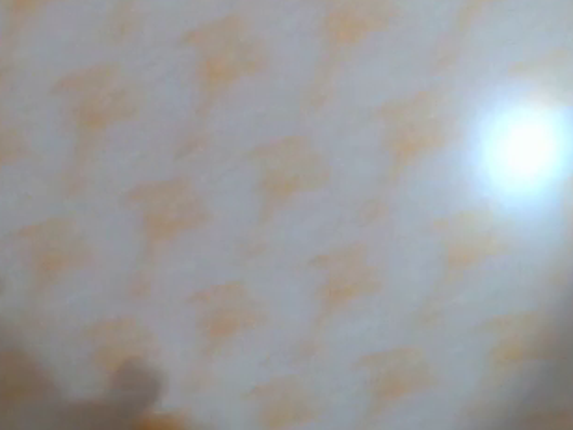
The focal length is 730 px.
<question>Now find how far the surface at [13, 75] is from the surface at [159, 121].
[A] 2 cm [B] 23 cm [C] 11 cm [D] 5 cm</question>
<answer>C</answer>
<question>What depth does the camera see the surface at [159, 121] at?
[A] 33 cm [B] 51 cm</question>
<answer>B</answer>
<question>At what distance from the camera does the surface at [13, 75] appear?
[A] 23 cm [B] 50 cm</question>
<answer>B</answer>
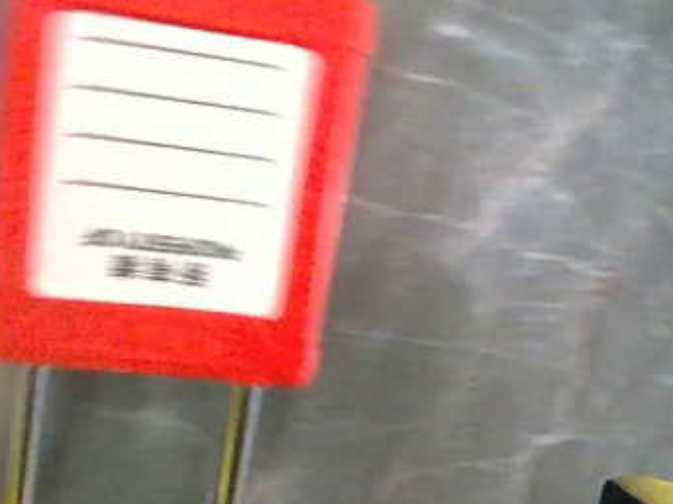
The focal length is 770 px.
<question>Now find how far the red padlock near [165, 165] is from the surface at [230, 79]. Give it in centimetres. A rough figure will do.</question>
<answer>1 cm.</answer>
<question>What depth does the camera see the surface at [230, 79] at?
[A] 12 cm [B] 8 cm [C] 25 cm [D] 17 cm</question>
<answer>B</answer>
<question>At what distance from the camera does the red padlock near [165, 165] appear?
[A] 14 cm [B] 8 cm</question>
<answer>B</answer>
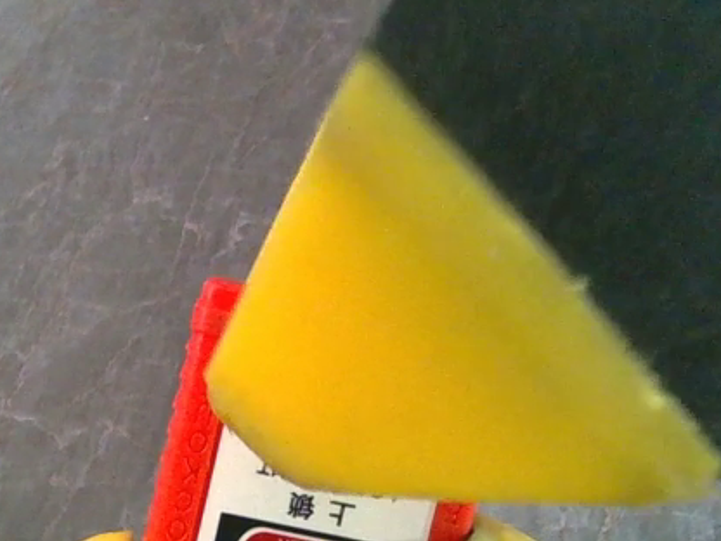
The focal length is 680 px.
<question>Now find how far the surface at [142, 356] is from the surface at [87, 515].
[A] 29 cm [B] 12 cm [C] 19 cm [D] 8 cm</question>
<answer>D</answer>
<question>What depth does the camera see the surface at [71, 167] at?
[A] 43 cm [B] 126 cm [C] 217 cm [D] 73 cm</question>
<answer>A</answer>
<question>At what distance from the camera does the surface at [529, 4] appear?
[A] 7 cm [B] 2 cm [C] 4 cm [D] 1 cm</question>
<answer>C</answer>
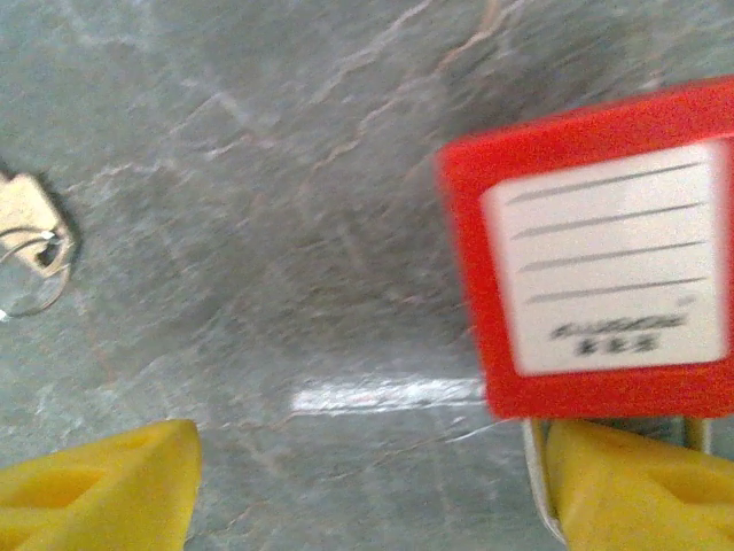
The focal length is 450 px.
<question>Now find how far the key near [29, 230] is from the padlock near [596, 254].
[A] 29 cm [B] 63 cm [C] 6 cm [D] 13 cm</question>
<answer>D</answer>
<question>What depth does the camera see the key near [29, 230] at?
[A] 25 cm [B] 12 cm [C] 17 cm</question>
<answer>B</answer>
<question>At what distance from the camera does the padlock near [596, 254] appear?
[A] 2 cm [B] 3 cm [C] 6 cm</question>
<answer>C</answer>
